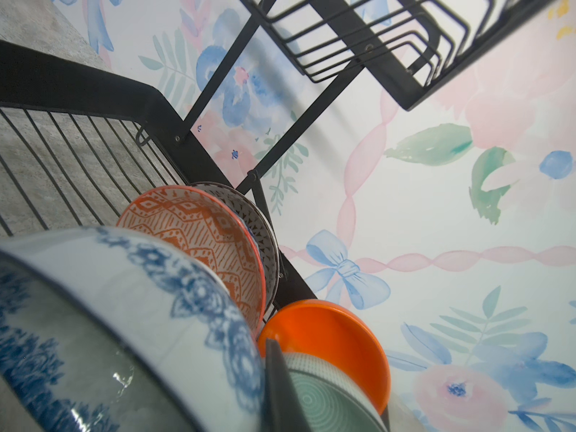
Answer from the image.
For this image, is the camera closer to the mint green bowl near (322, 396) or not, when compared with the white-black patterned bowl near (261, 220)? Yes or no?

yes

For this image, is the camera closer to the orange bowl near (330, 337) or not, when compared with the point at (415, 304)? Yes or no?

yes

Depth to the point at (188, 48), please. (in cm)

32.6 cm

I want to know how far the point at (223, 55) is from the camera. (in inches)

12.7 in

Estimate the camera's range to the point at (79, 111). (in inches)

8.1 in

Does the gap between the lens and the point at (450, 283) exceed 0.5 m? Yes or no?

no

